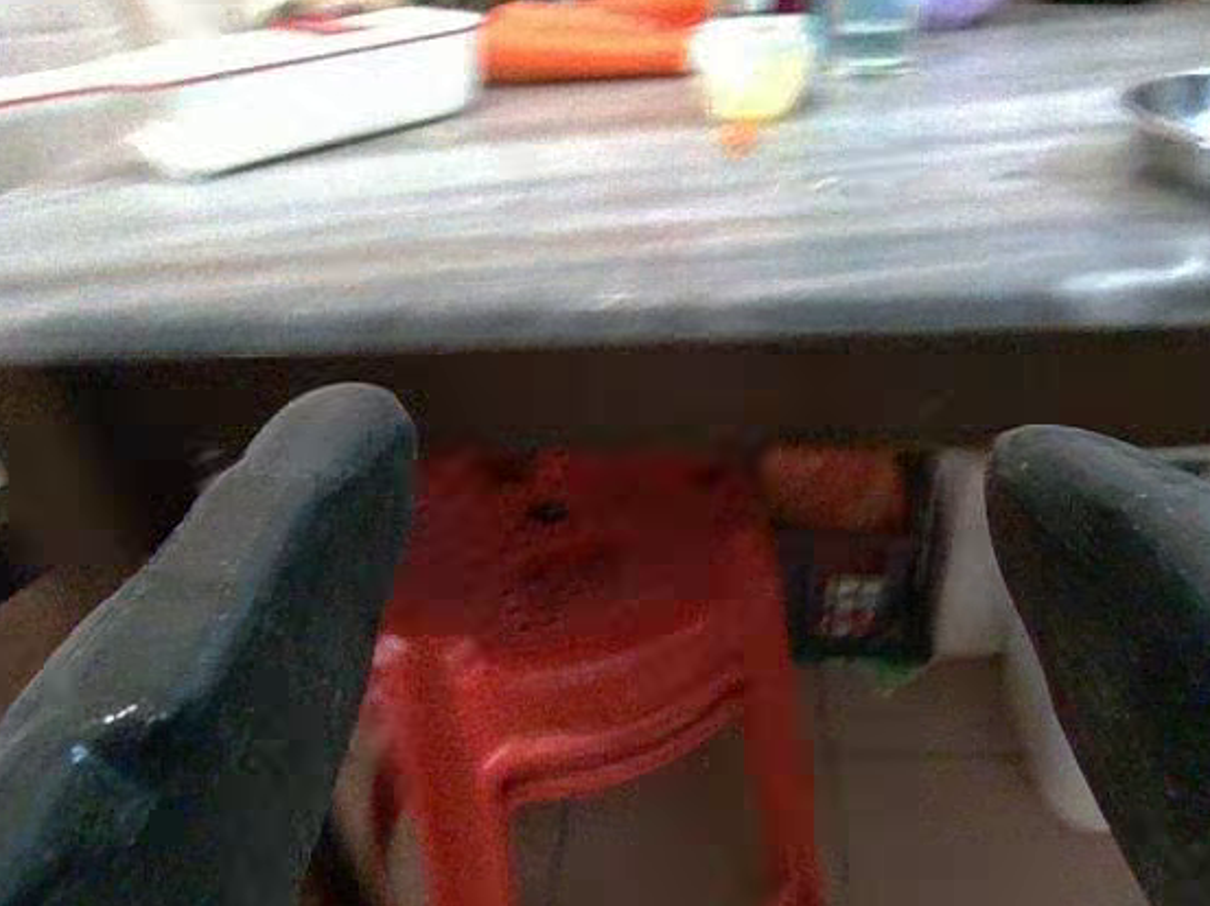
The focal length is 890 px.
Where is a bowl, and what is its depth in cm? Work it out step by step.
Position in the image: (753, 60)
Endpoints: (694, 68), (810, 68)
Size in pixels = 810 - 694 = 116 px
Physical size ≈ 6.7 cm
Depth = focal length * physical size / size in pixels = 890 * 6.7 / 116 = 51.4 cm
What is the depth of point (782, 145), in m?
0.473
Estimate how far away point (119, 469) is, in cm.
43.3
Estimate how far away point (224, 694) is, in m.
0.059
